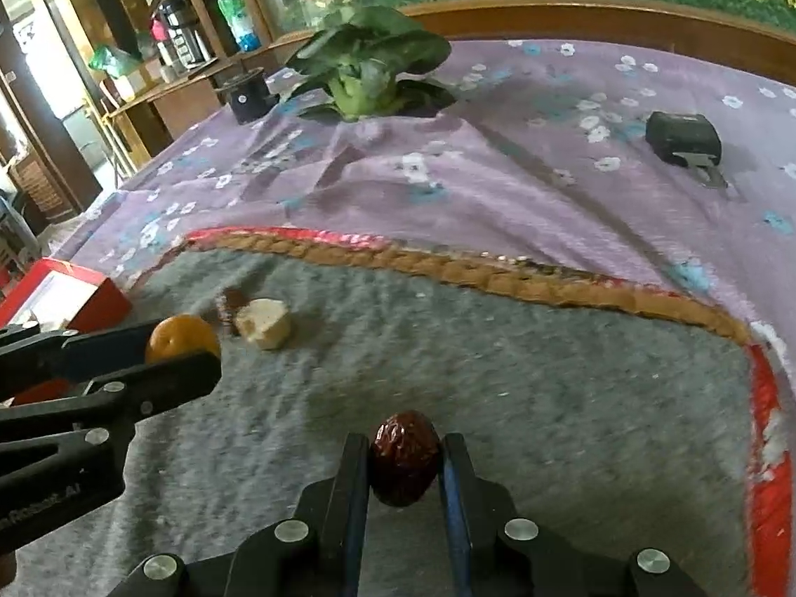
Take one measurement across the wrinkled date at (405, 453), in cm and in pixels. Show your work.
Actual size ≈ 2.6 cm
Edge pixels: (405, 411), (405, 505)
Size in the image = 505 − 411 = 94 px
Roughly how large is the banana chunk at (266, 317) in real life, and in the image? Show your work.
Actual size ≈ 2.5 cm
Edge pixels: (252, 342), (276, 300)
Size in the image = √((276 − 252)² + (342 − 300)²) = 48 px
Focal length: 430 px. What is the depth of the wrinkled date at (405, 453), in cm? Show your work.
Distance = focal length × actual size / size in the image = 430 × 2.6 / 94 = 11.9 cm
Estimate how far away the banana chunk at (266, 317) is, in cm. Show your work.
Distance = focal length × actual size / size in the image = 430 × 2.5 / 48 = 22.4 cm
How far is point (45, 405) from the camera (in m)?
0.094
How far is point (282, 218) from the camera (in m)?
0.283
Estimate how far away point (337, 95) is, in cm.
36.6
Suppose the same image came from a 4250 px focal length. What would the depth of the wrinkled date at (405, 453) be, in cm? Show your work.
Distance = focal length × actual size / size in the image = 4250 × 2.6 / 94 = 117.6 cm
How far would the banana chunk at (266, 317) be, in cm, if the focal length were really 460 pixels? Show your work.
Distance = focal length × actual size / size in the image = 460 × 2.5 / 48 = 24.0 cm
